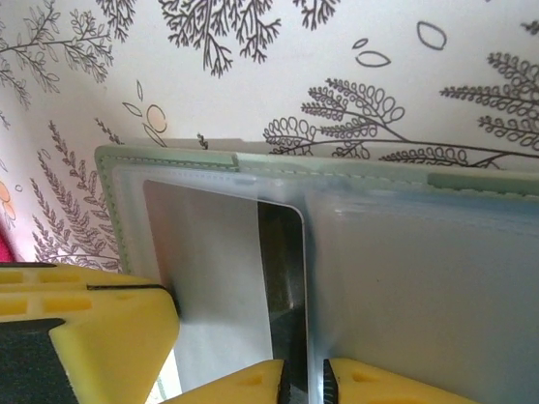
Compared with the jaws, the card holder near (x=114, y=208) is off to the left.
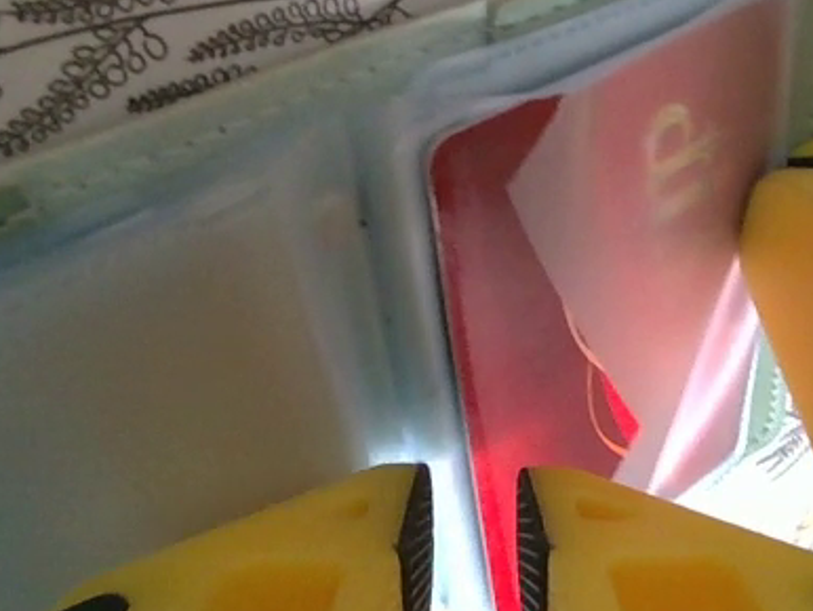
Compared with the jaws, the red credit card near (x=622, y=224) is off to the right.
